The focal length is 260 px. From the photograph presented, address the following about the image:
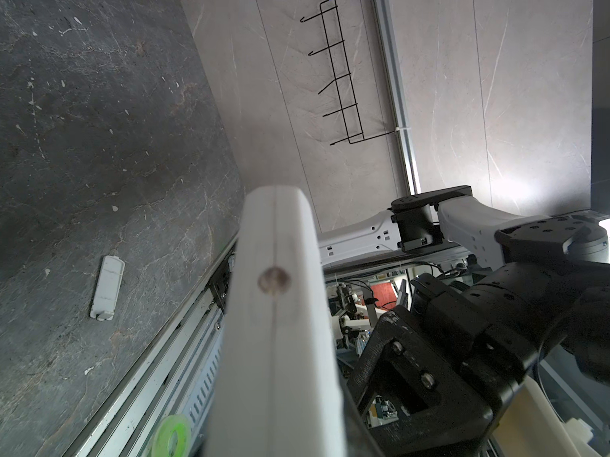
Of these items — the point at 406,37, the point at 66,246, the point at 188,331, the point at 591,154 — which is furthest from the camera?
the point at 591,154

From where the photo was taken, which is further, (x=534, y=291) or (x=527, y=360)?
(x=534, y=291)

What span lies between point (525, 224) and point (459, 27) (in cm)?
63.2

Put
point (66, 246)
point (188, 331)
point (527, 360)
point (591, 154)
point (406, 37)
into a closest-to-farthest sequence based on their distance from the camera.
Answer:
point (527, 360) < point (66, 246) < point (188, 331) < point (406, 37) < point (591, 154)

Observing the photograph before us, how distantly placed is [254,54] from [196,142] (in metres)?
0.335

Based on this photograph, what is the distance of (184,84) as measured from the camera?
0.523 meters

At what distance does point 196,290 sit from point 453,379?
0.370 m

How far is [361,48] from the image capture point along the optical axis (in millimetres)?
667

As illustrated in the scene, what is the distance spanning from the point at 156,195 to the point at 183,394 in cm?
25.7

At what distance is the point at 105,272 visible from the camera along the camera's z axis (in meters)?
0.260

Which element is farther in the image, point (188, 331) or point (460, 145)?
point (460, 145)

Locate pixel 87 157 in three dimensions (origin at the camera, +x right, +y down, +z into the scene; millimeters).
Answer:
(-244, -74, 268)

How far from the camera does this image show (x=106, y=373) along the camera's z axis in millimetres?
244

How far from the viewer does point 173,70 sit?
1.612ft

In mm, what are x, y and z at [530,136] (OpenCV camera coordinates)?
(608, -236, 727)

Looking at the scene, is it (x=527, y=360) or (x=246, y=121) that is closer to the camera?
(x=527, y=360)

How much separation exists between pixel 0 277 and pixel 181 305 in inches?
8.16

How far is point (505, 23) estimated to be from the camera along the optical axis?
64.3 cm

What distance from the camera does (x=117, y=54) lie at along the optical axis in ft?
1.131

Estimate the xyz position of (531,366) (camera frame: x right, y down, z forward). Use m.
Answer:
(0.109, 0.062, 0.135)

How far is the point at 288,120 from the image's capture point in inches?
28.93

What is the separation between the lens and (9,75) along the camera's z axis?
0.208 metres

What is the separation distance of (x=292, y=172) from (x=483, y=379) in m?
0.703
